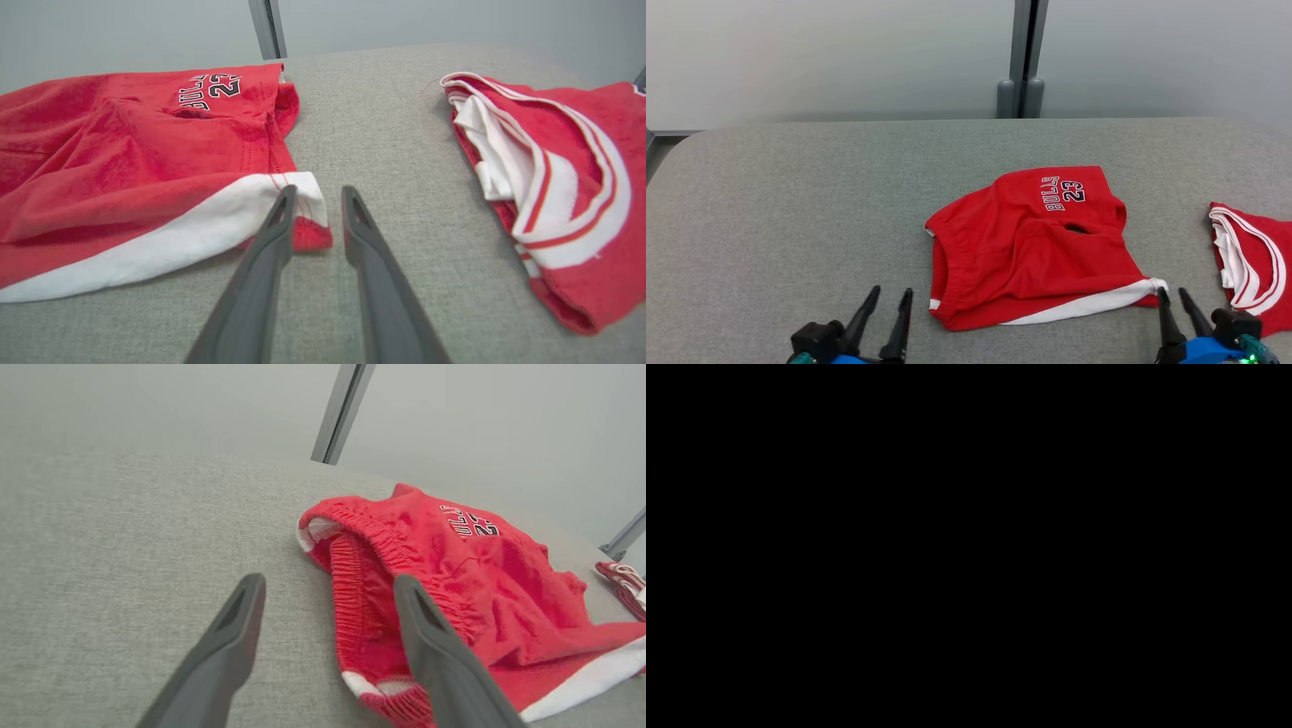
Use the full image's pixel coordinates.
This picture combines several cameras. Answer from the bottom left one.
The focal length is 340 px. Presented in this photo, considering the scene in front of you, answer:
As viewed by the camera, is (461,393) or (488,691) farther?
(461,393)

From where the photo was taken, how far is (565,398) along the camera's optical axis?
0.77m

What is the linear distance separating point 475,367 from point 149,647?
0.78 metres

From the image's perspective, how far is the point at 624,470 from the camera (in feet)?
3.05

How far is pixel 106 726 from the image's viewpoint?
13.5 centimetres

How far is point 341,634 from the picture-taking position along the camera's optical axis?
19.3cm

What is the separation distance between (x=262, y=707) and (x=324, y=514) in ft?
0.41

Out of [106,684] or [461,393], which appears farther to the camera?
[461,393]

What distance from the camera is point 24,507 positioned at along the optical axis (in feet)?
0.70

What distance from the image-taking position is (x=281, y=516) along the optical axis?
287 millimetres

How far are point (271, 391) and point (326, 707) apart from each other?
610 millimetres

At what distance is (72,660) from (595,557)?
0.59 meters

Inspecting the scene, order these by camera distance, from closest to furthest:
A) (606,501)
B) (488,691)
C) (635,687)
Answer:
(488,691) < (635,687) < (606,501)

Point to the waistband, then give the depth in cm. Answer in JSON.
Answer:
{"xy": [349, 590], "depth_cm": 20.5}

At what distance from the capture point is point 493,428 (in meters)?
0.78

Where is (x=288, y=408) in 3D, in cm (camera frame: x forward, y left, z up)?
(67.3, 6.5, 26.4)

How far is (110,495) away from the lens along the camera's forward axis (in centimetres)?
24.5

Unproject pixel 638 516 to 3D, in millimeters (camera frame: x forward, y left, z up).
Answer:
(1063, -1047, 102)
